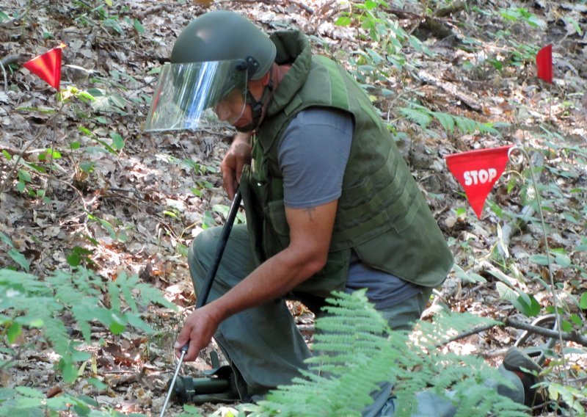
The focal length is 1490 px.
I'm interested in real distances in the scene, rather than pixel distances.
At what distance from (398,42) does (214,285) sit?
8.50 m

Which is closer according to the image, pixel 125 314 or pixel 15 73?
pixel 125 314

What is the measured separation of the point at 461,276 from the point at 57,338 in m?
5.79

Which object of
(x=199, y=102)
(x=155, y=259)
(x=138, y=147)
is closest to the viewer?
(x=199, y=102)

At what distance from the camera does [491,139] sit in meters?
14.5

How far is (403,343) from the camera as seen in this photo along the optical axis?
3707 mm

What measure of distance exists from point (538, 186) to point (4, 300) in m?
8.54

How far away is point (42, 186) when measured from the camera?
396 inches

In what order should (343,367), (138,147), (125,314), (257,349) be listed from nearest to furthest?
(343,367), (125,314), (257,349), (138,147)

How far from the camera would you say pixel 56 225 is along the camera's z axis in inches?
377

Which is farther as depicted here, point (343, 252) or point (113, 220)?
point (113, 220)

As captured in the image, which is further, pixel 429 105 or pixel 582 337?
pixel 429 105

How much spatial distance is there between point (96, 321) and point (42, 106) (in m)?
3.38

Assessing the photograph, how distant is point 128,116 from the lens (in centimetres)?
1200

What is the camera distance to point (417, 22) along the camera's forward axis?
60.5 feet

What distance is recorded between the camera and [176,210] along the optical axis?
10.6 metres

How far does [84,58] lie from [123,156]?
1694 millimetres

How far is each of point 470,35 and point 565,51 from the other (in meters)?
1.49

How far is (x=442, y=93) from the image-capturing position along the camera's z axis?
51.4 feet

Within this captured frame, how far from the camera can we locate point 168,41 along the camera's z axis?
46.9ft

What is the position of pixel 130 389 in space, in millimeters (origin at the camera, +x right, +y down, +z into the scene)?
(-823, 916, 7551)

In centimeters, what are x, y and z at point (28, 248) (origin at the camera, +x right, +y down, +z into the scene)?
(-160, 24, 903)

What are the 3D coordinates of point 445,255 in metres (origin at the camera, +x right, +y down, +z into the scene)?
(0.76, 0.24, 7.43)
